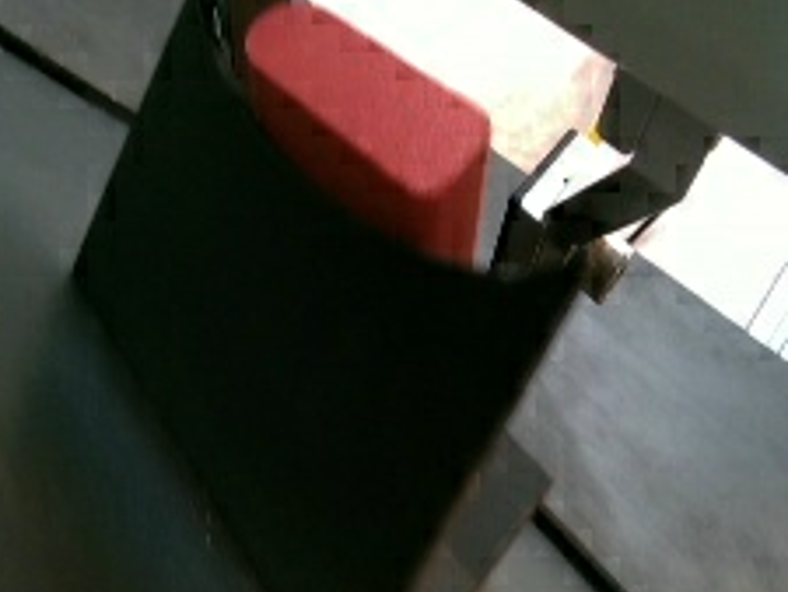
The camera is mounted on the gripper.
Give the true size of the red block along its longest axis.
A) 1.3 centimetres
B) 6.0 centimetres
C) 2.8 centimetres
B)
